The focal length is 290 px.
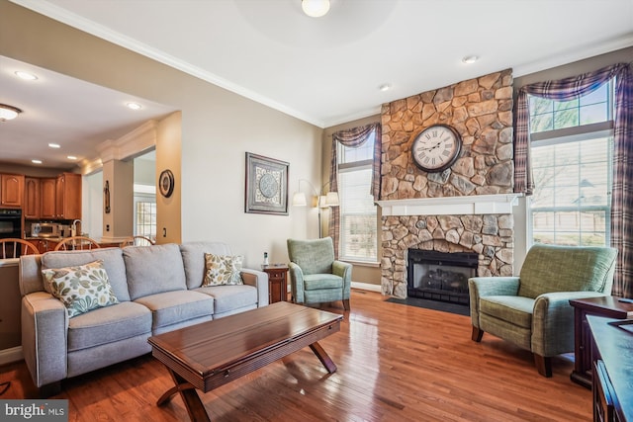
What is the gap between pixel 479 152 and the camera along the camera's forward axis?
3947 millimetres

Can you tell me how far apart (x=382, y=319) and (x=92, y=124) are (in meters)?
4.86

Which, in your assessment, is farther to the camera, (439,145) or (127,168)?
(127,168)

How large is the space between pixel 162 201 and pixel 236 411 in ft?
9.86

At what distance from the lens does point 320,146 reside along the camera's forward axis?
574 cm

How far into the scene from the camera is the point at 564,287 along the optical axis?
2660mm

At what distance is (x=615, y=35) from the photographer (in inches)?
122

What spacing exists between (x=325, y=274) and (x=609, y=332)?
3352 millimetres

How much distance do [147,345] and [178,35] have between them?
3.03m

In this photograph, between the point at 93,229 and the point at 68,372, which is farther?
the point at 93,229

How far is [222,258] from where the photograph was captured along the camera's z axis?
350 centimetres

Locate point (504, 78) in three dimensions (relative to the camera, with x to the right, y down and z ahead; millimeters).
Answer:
(2447, -1722, 3768)

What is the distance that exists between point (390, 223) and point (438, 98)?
204cm

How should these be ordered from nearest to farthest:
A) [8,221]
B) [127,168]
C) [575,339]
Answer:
[575,339], [127,168], [8,221]

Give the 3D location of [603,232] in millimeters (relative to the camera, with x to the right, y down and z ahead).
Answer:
(3258, 247, 3289)

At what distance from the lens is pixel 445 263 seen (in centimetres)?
429

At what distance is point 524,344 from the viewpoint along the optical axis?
241 centimetres

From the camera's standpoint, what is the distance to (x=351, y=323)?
11.3 feet

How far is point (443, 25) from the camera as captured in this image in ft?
9.55

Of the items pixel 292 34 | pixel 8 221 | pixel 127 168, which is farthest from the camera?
pixel 8 221

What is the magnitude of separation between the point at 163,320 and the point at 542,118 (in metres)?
4.87

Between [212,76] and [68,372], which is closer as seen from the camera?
[68,372]

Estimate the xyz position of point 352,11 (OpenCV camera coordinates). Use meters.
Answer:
(0.29, -1.62, 2.36)
